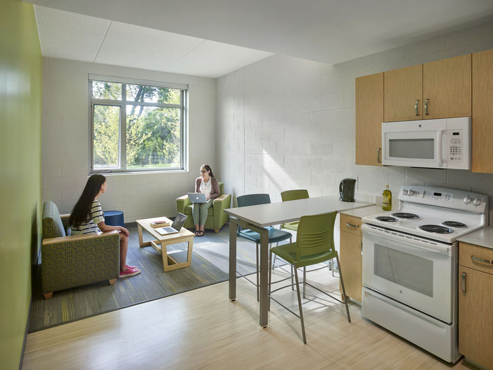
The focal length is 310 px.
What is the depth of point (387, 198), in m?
2.97
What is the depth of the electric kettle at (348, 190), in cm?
333.0
